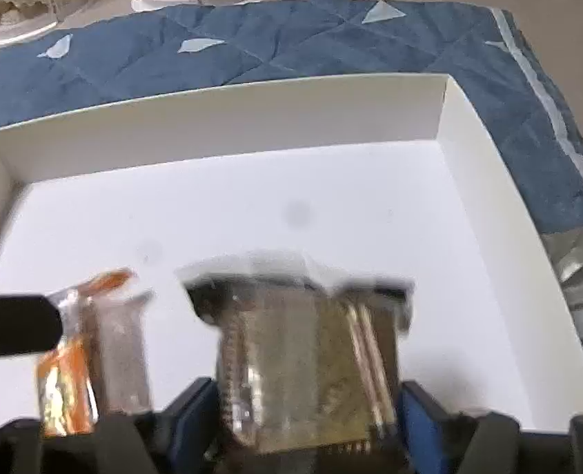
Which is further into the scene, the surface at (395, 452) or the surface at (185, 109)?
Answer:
The surface at (185, 109)
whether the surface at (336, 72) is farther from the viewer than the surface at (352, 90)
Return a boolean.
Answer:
True
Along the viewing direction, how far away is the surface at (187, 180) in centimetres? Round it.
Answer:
~33 centimetres
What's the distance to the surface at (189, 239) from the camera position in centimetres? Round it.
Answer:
~30 centimetres
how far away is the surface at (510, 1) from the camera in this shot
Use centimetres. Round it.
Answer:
~55 centimetres
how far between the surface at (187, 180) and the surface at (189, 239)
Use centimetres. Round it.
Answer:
~5 centimetres
